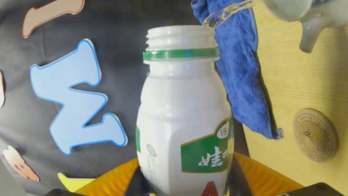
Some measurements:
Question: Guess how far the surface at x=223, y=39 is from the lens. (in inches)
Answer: 16.3 inches.

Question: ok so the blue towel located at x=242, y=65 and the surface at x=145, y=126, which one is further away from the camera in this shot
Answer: The blue towel located at x=242, y=65.

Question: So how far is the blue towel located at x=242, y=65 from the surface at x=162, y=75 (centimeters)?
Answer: 32.0 centimeters.

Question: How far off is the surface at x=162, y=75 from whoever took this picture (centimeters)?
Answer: 9.0 centimeters.

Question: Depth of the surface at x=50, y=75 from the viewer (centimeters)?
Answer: 53.7 centimeters.

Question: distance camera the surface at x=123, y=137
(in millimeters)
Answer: 575 millimeters.

